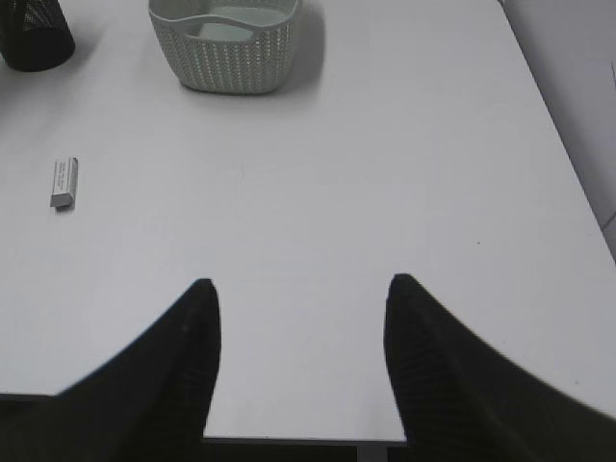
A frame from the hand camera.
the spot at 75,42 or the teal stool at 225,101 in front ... no teal stool in view
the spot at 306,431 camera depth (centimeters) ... 31
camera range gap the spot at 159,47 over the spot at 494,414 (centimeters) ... 50
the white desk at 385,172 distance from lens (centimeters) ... 45
